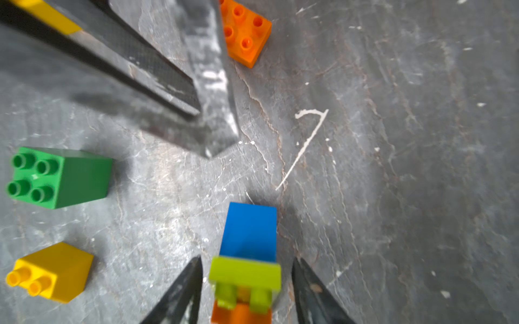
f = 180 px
<question>To reach the yellow brick at <51, 272>, does the small orange brick at <247, 28> need to go left or right, judging by the image?
A: right
B: left</question>
<answer>B</answer>
<question>Image-space vertical direction needed to move the small orange brick at <247, 28> onto the yellow brick at <51, 272>: up or down?
A: down
B: up</question>
<answer>A</answer>
